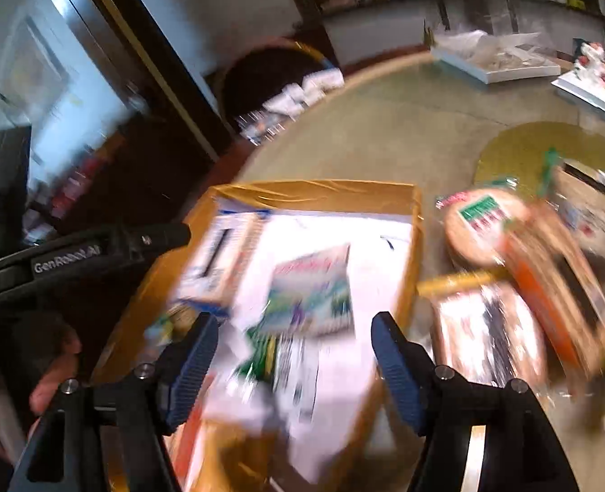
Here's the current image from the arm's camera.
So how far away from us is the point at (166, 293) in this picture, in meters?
0.265 m, roughly.
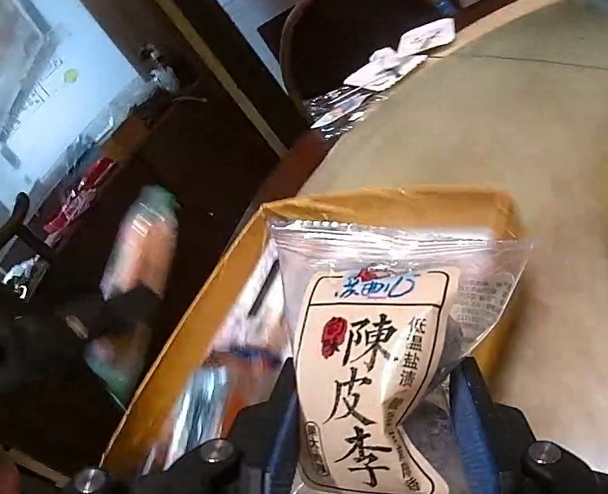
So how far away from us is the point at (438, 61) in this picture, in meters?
0.560 m, roughly.
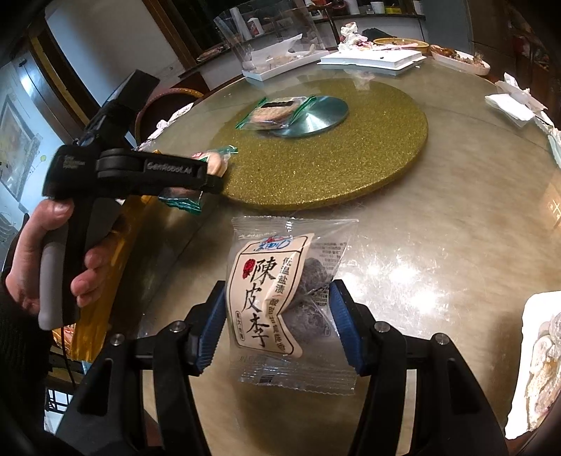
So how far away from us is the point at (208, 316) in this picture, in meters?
0.082 m, roughly.
